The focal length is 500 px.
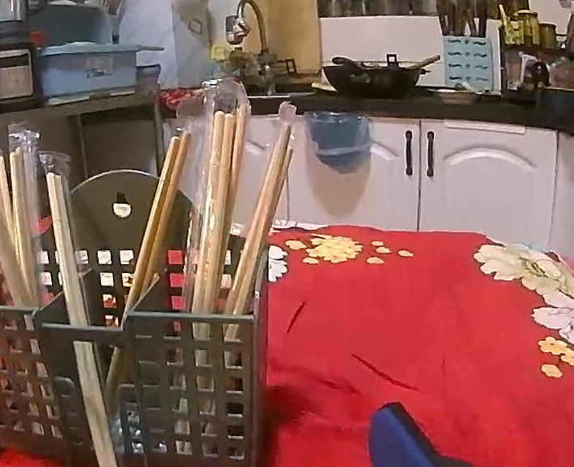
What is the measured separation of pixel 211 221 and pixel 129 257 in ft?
0.206

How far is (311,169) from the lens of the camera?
149.5 cm

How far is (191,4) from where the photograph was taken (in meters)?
1.835

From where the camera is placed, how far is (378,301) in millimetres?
462

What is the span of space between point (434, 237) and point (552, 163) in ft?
2.834

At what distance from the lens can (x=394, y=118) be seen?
137.6 centimetres

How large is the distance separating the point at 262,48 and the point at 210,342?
177.9 centimetres

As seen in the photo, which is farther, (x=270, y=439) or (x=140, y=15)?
(x=140, y=15)

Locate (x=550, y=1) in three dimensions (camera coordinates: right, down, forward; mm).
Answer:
(1043, -862, 1553)

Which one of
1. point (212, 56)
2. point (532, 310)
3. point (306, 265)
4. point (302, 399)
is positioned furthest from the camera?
point (212, 56)

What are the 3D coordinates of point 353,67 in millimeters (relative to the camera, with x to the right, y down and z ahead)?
(206, -470, 1374)

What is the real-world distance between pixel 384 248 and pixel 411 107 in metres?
0.879

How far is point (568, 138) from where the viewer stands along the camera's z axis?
1.131 m

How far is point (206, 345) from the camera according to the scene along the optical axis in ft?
0.736

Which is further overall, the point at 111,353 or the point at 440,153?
the point at 440,153

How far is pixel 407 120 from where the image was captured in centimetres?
136.4

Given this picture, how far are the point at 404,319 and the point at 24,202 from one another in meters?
0.317

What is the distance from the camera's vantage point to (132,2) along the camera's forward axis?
70.26 inches

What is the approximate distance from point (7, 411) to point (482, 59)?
6.140 feet

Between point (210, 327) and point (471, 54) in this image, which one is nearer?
point (210, 327)

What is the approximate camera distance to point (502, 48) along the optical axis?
1.647m

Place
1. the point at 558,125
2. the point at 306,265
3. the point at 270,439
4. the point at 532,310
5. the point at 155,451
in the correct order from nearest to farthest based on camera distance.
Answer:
the point at 155,451 → the point at 270,439 → the point at 532,310 → the point at 306,265 → the point at 558,125

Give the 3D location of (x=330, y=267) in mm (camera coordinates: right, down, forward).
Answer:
(47, 36, 533)
